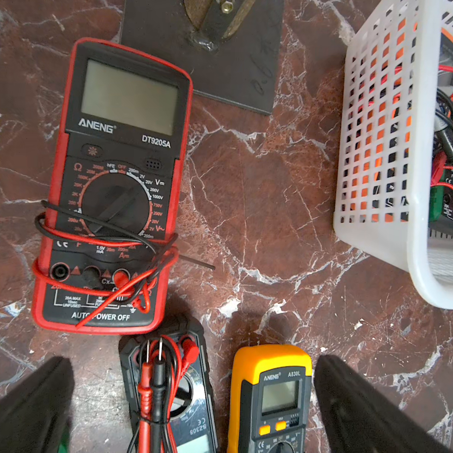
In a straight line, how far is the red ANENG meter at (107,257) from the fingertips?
9.9 centimeters.
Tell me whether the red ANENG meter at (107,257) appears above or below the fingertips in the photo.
In the photo, the red ANENG meter at (107,257) is above the fingertips.
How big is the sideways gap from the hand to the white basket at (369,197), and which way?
Approximately 14.4 centimeters to the right.
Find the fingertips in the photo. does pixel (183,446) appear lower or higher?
In the photo, pixel (183,446) appears lower than the fingertips.
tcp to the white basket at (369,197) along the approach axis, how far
About 13.1 centimeters, forward only.
